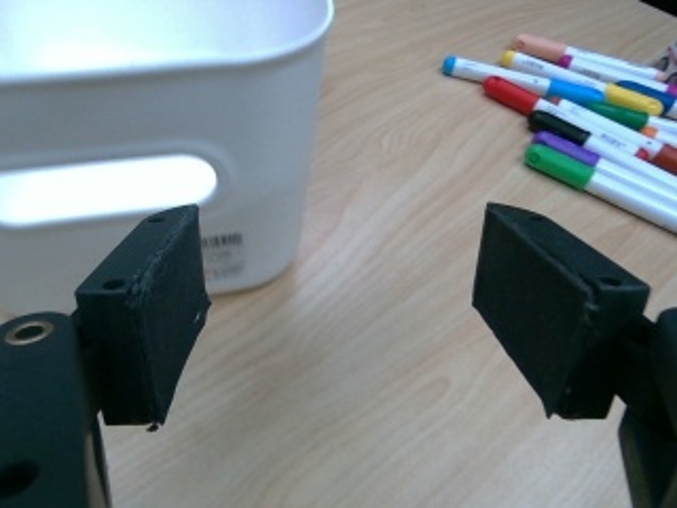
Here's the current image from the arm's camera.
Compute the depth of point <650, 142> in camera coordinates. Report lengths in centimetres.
Estimated at 36.2 centimeters.

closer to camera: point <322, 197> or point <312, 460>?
Closer: point <312, 460>

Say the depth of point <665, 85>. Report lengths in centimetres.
Around 41.5 centimeters.

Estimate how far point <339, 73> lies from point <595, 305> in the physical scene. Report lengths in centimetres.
Best guess: 36.3 centimeters.

